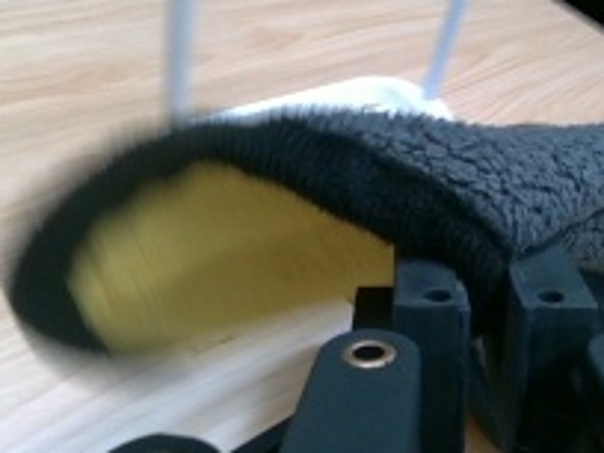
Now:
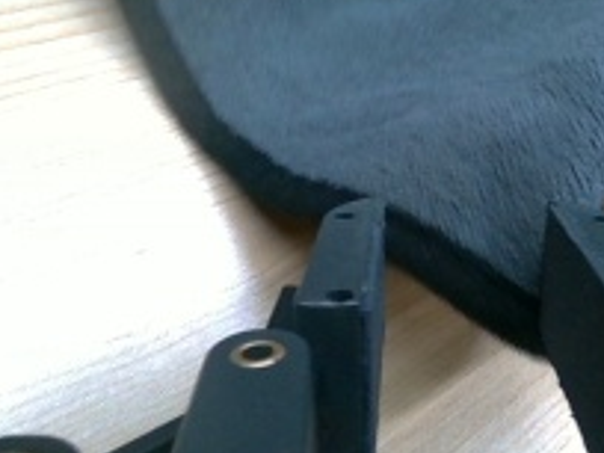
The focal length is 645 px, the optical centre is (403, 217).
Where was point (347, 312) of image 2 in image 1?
on the gripper
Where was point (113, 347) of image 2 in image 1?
out of view
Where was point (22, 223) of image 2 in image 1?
out of view
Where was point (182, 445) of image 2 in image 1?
on the gripper
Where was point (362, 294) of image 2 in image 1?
on the gripper
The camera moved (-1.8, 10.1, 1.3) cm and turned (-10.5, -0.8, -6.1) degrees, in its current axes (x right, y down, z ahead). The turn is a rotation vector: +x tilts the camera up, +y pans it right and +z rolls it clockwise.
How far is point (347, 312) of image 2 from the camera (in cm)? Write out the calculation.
In image 1: it moves with the camera, so can't triangulate
Estimated depth ≈ 7.7 cm
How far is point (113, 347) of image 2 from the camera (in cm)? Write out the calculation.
In image 1: out of view, so can't triangulate
Estimated depth ≈ 13.7 cm
